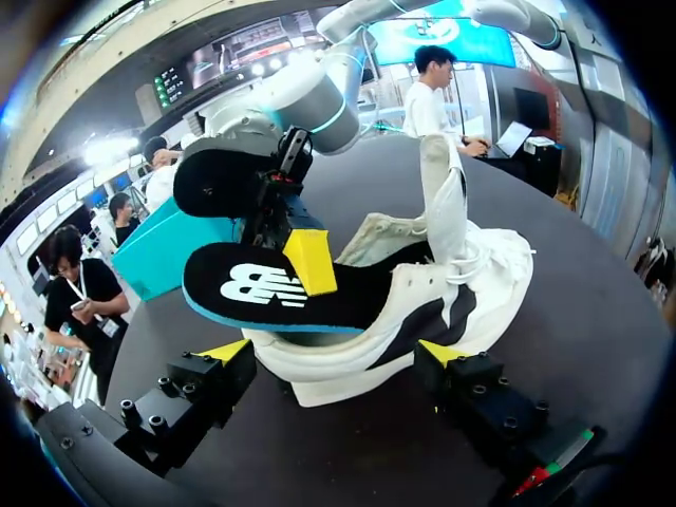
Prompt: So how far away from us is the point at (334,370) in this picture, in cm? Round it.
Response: The camera is 12 cm from the point at (334,370).

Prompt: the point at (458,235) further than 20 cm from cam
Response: no

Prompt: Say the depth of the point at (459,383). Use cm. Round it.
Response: Roughly 6 cm from the viewpoint.

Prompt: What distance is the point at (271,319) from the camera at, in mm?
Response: That's 104 mm.

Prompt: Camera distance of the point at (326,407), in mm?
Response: It's 168 mm away.

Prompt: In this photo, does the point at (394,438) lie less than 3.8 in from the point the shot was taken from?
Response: no

